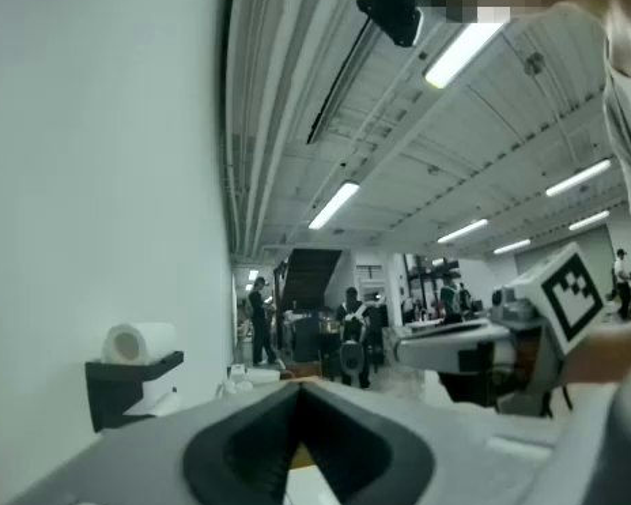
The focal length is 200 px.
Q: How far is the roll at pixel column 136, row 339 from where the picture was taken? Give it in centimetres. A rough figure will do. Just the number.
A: 20
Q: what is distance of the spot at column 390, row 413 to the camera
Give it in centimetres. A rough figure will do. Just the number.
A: 6
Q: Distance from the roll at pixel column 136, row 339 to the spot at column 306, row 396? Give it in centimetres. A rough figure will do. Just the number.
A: 27
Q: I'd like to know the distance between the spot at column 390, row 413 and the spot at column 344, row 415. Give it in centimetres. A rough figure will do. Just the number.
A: 2
